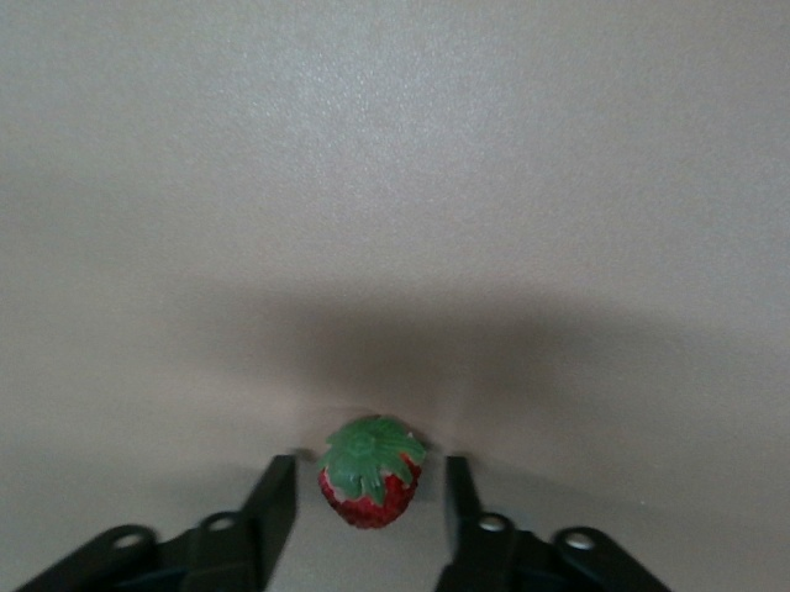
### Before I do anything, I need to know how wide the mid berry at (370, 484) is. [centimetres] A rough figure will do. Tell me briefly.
About 3 cm.

